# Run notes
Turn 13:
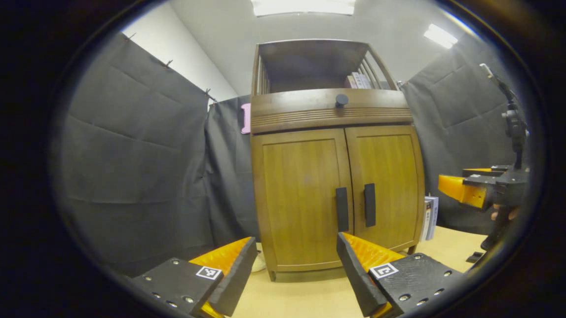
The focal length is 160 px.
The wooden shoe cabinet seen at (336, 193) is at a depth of 0.381 m.
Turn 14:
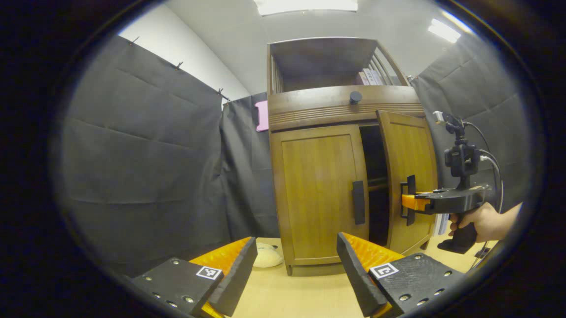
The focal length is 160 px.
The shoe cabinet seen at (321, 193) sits 0.396 m from the camera.
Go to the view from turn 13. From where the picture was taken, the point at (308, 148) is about 0.418 m away.
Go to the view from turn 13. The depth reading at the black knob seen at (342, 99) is 0.399 m.
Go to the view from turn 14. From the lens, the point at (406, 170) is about 0.306 m away.
